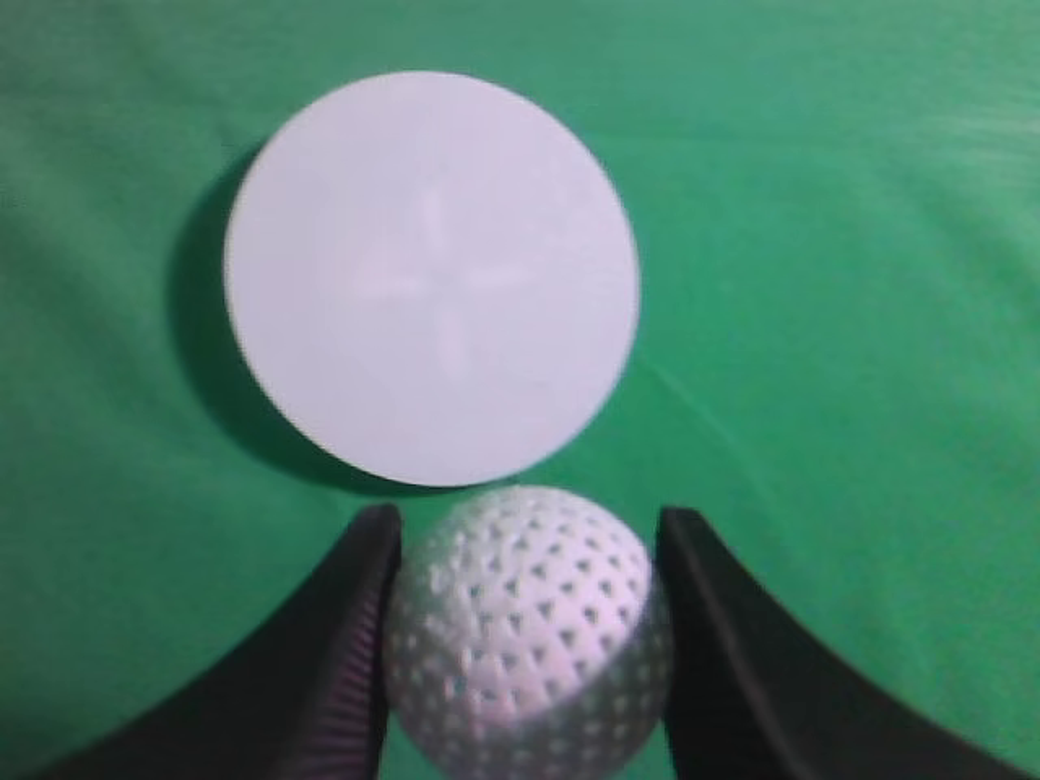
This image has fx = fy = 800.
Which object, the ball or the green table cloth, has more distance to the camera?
Of the ball and the green table cloth, the one with the larger depth is the green table cloth.
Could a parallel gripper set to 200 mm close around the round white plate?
yes
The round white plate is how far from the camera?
Along the camera's viewing axis, the round white plate is 242 mm out.
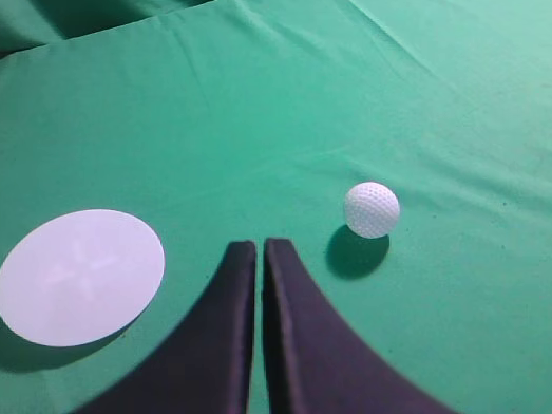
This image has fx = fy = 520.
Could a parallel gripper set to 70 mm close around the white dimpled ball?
yes
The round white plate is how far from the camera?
Along the camera's viewing axis, the round white plate is 387 mm out.
